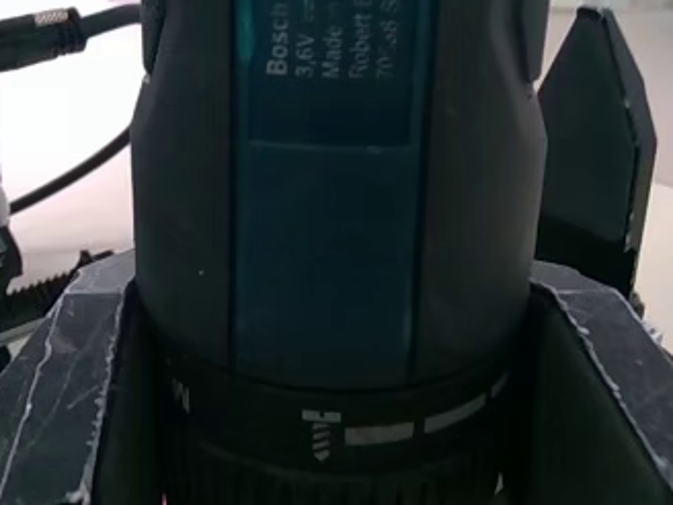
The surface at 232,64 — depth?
Around 62mm.
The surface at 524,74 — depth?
Around 66mm.
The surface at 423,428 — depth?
Around 73mm.
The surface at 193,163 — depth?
Around 66mm.
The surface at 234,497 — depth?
Around 78mm.
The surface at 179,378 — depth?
Around 75mm.
